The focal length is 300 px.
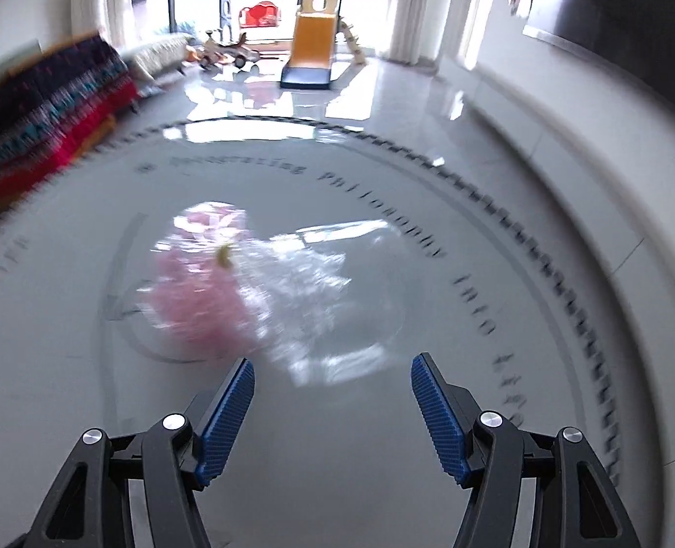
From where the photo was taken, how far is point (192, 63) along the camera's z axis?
2009 millimetres

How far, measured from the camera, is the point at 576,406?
16.5cm

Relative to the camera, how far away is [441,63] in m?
1.693

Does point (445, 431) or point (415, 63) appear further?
point (415, 63)

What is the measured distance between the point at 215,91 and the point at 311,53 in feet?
2.611

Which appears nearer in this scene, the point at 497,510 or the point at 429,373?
the point at 497,510

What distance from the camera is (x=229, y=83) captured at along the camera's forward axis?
5.799 feet

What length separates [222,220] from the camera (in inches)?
6.74

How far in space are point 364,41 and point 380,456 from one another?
11.410 feet

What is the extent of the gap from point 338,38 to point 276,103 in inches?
59.37

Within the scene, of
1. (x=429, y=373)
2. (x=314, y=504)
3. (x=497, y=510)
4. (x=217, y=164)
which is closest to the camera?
(x=497, y=510)

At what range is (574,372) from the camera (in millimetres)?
185

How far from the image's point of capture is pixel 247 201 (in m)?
0.262

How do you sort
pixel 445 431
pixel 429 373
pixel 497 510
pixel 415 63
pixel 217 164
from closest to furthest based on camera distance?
pixel 497 510 < pixel 445 431 < pixel 429 373 < pixel 217 164 < pixel 415 63

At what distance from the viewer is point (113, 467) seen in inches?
2.05

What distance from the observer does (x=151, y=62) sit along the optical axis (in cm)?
123.8

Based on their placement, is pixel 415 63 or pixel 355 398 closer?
pixel 355 398

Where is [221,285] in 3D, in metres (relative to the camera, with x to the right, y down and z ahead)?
(-0.061, 0.006, 0.151)

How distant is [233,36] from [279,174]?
8.831ft

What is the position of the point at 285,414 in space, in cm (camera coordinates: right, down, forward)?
(-3.0, 7.9, 15.5)

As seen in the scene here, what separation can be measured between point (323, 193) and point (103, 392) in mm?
251

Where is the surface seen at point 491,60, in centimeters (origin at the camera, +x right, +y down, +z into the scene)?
(108.1, -151.3, 150.0)

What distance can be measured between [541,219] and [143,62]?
225.3 centimetres
